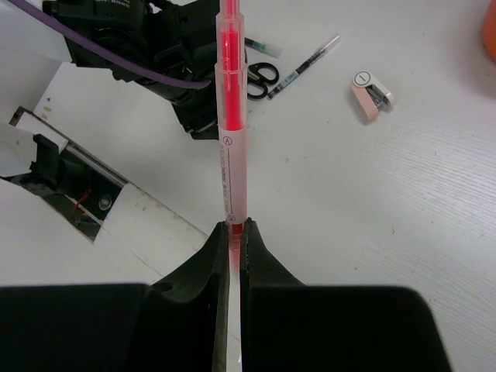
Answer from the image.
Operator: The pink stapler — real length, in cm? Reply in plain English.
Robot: close to 5.7 centimeters
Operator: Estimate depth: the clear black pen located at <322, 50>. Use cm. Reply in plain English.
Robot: 47.5 centimeters, roughly.
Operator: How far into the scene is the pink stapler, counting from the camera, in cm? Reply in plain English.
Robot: Maybe 41.4 centimeters.
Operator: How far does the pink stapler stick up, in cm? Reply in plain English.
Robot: It's 2.7 centimeters tall.
